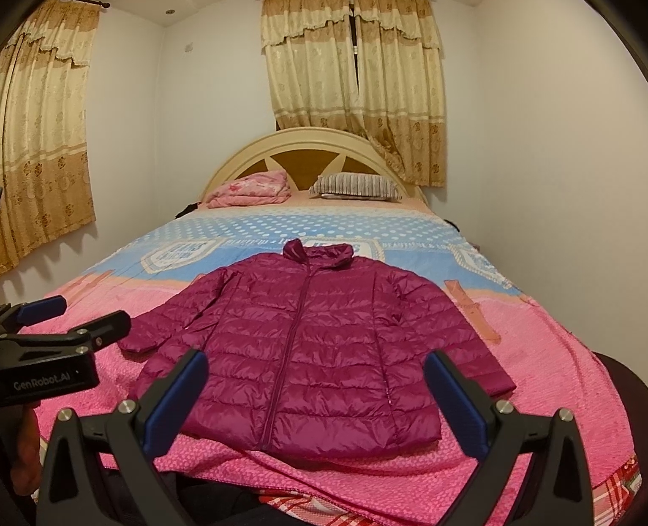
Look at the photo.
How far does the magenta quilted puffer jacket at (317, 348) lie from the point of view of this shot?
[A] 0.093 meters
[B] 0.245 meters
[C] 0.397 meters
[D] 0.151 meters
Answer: C
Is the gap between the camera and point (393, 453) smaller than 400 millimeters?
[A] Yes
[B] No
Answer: A
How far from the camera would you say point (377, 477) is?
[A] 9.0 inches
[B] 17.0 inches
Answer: A
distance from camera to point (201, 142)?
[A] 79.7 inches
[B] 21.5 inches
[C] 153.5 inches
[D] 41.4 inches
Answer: A
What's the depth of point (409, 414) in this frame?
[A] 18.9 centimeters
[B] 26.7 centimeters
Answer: B
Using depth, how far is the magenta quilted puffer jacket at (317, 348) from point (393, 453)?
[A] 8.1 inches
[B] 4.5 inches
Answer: A
